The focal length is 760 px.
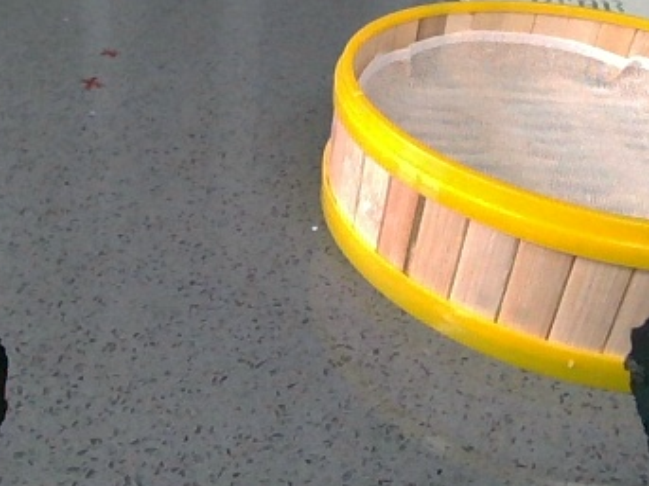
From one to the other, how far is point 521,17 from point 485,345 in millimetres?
217

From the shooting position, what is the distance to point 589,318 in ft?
0.878

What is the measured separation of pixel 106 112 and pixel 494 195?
0.244 meters

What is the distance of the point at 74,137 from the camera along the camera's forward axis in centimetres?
38.8

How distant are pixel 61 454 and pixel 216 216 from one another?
14.1cm

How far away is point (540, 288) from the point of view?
0.877ft

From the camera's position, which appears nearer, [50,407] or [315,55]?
[50,407]

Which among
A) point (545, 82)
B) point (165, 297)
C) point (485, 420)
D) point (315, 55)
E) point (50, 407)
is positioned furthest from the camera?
point (315, 55)

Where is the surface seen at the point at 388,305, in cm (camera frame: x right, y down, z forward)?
(2.5, 2.4, 30.5)

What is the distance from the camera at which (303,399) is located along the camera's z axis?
259 mm

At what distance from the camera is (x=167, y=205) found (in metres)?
0.345

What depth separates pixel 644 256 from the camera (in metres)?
0.250

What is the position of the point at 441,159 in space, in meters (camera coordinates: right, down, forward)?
(0.040, -0.029, 0.268)

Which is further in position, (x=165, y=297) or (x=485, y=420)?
(x=165, y=297)

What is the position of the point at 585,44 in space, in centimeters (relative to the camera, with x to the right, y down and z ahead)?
(14.4, -11.1, 42.9)

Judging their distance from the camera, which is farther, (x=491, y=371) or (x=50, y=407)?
(x=491, y=371)

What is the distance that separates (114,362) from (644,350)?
0.198 meters

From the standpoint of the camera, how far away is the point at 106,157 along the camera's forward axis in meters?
0.375

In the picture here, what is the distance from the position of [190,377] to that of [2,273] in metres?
0.095

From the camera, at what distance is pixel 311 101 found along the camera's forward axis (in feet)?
1.479

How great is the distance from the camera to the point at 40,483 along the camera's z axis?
8.65 inches

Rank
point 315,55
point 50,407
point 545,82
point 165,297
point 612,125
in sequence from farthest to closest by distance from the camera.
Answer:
point 315,55 > point 545,82 > point 612,125 > point 165,297 > point 50,407

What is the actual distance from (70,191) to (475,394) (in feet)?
0.659
